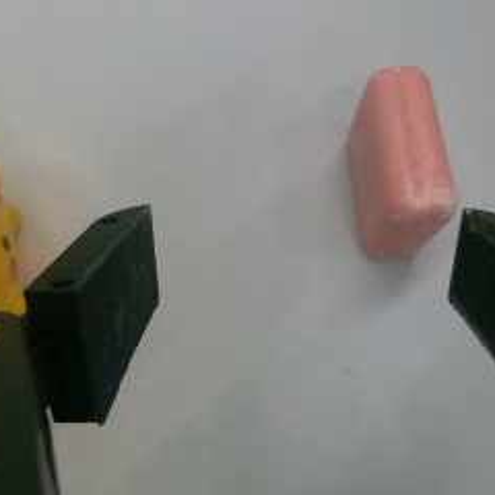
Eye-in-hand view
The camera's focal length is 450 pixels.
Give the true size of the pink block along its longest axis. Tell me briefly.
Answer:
That's around 8.6 cm.
